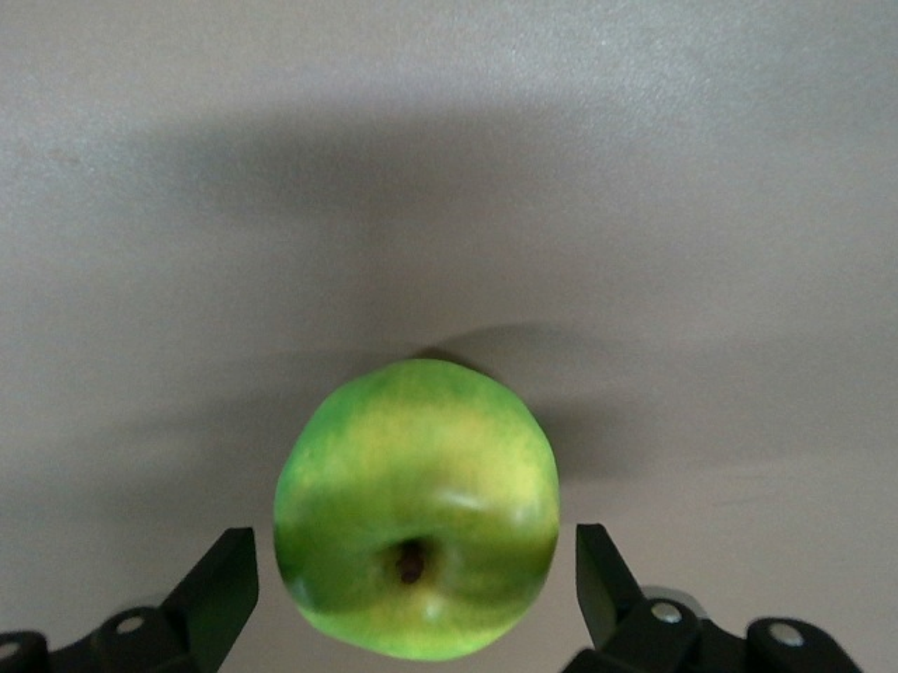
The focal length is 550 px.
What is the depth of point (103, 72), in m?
0.148
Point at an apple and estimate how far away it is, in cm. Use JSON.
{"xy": [416, 498], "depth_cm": 12.6}
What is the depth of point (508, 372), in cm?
17.7
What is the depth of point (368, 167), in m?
0.155
